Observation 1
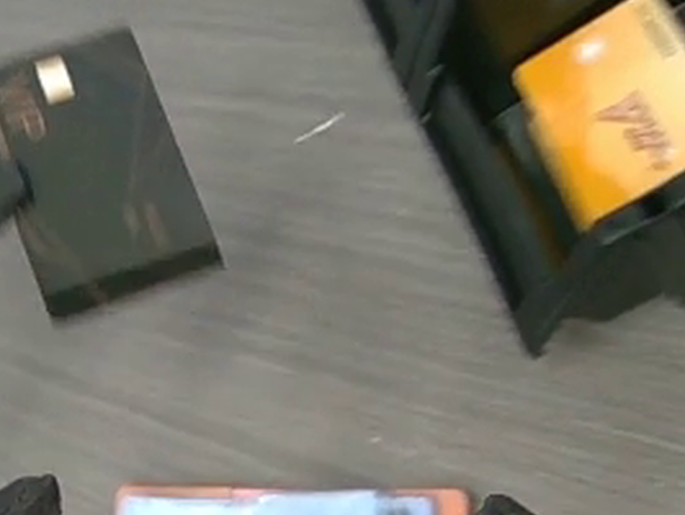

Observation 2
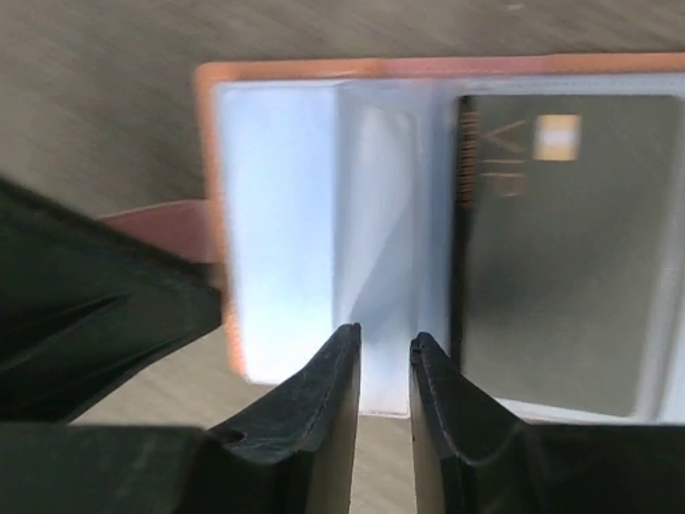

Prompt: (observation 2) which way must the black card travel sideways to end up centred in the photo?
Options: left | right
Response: left

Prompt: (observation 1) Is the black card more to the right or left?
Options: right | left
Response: left

